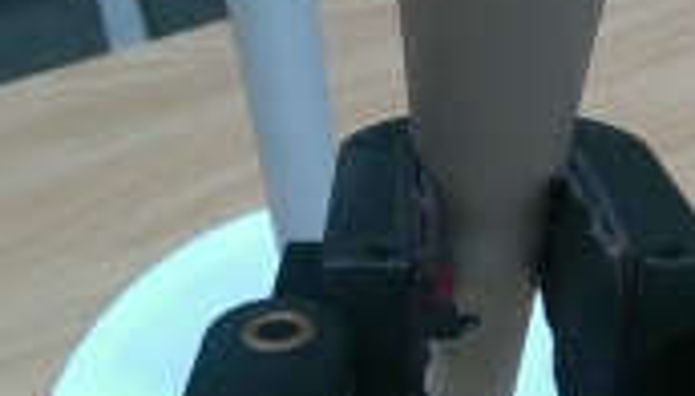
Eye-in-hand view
The extra depth of point 507,264 over point 345,309 is 0.024 m.
Measured point to point, point 240,175 and point 175,74 are 0.088 m apart.
Depth-wise, of point 640,175 and point 240,175, the nearer is point 640,175.
Of point 175,74 and point 531,200, the one sitting further away is point 175,74.
distance from point 18,147 to point 531,200 is roughly 0.391 m
The estimated depth of point 18,147 from the camera is 0.441 m.
A string stretched from point 507,264 to point 345,309 would measure 0.031 m.
